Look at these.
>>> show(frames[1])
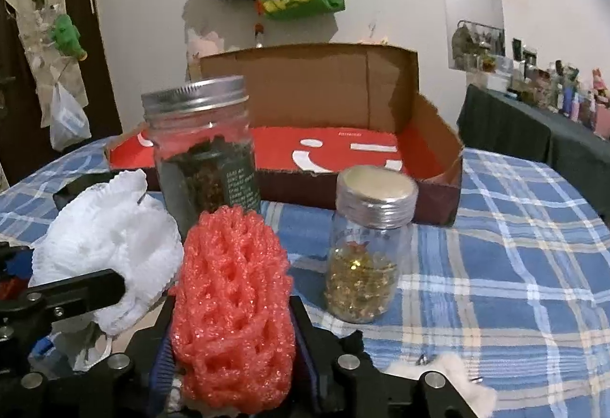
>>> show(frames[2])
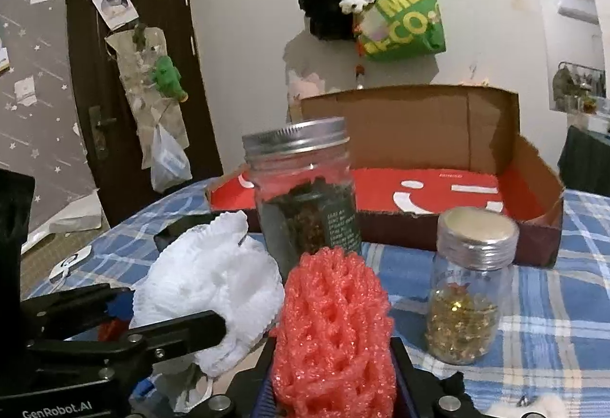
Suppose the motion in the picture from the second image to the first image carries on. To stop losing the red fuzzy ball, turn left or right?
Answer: left
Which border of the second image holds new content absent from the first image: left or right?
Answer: left
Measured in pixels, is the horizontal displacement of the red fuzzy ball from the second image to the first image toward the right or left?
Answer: left
